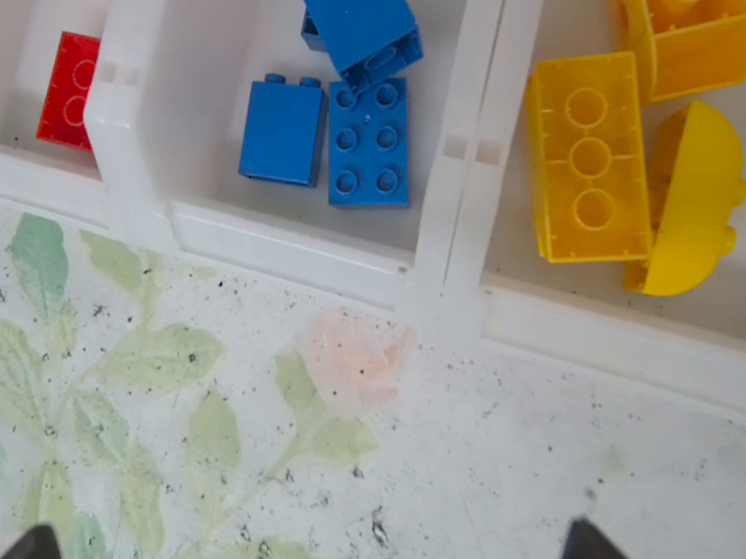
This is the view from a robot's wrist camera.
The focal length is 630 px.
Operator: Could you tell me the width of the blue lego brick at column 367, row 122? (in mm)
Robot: 32
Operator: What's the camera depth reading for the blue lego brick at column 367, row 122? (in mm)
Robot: 252
